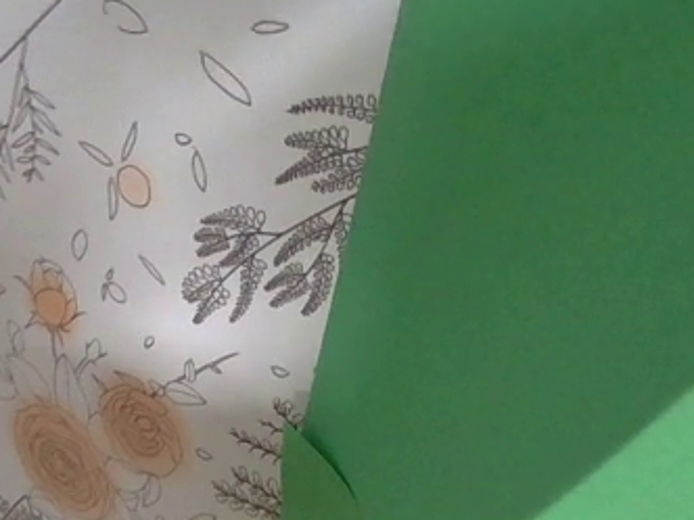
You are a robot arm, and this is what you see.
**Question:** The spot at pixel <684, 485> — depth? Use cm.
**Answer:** 12.8 cm

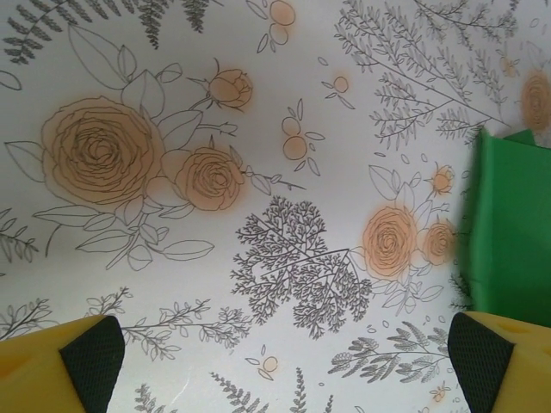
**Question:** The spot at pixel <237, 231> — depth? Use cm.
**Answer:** 14.7 cm

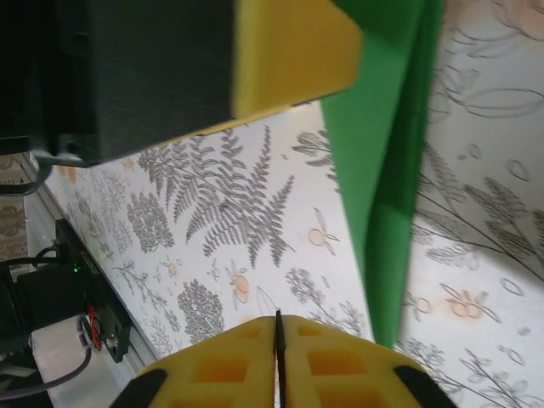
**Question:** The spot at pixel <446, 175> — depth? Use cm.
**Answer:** 11.2 cm

